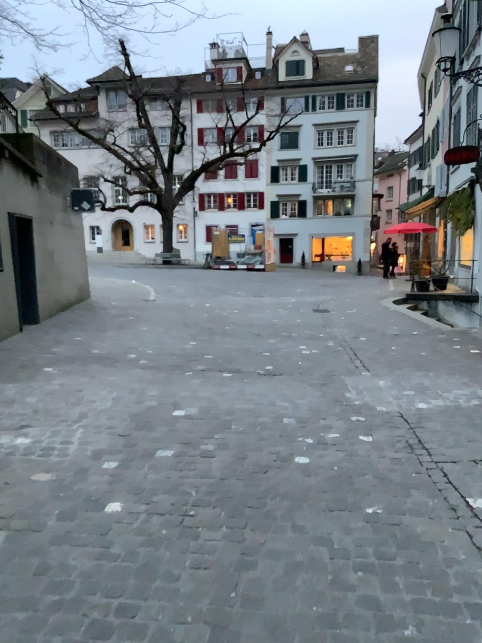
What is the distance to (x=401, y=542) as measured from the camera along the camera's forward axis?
2.44 metres

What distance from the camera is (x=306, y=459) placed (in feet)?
11.1

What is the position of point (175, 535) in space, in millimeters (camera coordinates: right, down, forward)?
(-295, 1013, 2461)

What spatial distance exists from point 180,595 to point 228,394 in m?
2.82

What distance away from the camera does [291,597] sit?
2035 millimetres

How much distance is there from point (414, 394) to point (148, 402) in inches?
95.1

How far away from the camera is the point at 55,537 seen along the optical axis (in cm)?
241

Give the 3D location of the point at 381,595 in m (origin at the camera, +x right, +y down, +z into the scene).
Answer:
(0.55, 1.08, 2.06)

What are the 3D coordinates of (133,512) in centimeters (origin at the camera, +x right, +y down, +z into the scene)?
(-53, 98, 266)

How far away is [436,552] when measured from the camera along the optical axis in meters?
2.37

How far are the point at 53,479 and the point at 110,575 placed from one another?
1.02 metres

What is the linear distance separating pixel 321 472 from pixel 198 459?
0.76 m

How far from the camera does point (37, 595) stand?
2021 mm

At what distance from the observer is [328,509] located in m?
2.73

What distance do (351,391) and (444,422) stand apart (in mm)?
986

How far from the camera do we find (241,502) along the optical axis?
280 cm

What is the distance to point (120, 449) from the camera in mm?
3480
